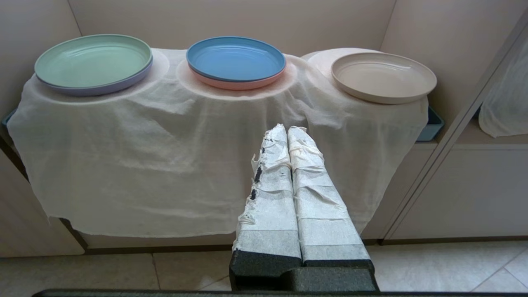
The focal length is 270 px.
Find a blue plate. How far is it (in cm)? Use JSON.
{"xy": [229, 58], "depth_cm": 57.1}
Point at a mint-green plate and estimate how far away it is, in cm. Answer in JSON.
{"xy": [92, 61], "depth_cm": 52.4}
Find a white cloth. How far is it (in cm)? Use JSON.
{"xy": [136, 154], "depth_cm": 45.0}
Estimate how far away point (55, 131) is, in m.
0.444
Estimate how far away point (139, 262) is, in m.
0.745
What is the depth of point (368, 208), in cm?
58.7
